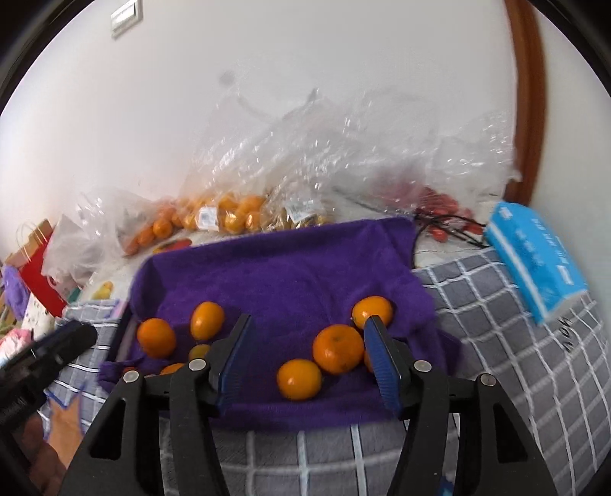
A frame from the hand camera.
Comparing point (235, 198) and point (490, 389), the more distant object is point (235, 198).
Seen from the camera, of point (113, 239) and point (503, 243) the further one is point (113, 239).
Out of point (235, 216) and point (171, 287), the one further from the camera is point (235, 216).
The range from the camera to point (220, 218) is 34.5 centimeters.
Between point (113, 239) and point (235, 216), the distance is 24.9 centimeters.
